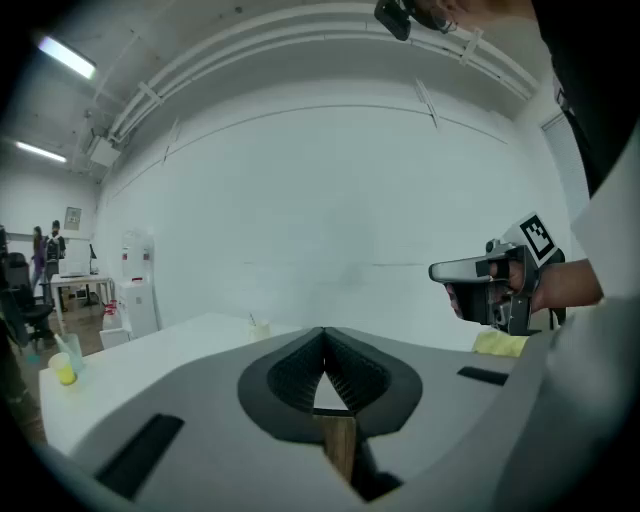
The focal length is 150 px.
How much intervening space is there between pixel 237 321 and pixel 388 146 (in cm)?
130.7

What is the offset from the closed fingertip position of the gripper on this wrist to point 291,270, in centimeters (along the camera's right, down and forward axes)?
(-16.7, 2.7, 68.7)

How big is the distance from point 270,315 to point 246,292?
197 millimetres

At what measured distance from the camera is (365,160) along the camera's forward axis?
2.471ft

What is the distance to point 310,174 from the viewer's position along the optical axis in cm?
78.5

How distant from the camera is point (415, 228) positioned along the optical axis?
2.390 feet

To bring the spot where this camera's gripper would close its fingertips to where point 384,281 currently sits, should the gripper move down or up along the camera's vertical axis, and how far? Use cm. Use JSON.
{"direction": "down", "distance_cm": 8.3}

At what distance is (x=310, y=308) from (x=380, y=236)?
531 millimetres

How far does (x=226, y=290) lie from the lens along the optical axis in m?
0.839

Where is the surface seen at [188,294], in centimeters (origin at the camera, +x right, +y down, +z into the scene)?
(-96.8, 28.6, 87.5)

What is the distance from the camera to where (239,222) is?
830mm

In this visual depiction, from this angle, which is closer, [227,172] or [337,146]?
[337,146]

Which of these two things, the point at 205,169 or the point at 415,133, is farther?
the point at 205,169

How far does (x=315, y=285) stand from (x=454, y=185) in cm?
103.3

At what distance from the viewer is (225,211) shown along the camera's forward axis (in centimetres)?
84.0

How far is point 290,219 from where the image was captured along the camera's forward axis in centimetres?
79.7

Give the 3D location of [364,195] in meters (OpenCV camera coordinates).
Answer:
(0.231, -0.320, 0.756)

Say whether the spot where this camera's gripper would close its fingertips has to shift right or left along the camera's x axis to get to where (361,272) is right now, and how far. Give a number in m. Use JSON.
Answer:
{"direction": "right", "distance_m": 0.199}

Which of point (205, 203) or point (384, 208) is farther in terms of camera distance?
point (205, 203)

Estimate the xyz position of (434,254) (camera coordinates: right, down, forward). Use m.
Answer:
(0.622, -0.005, 0.717)

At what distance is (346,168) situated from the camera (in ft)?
2.508

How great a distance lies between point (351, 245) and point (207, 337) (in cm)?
79.0

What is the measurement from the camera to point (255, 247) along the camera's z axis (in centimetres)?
81.9

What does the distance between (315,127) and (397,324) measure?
49.97 inches

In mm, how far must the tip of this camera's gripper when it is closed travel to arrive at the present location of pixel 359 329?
759
